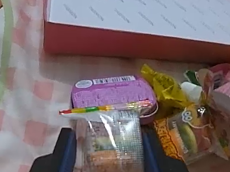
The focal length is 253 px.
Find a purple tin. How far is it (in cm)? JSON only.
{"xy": [111, 90], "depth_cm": 17.8}
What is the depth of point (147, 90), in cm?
17.6
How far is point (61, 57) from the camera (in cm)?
21.1
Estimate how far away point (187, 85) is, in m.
0.183
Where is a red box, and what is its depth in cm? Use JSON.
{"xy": [158, 45], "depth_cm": 21.1}
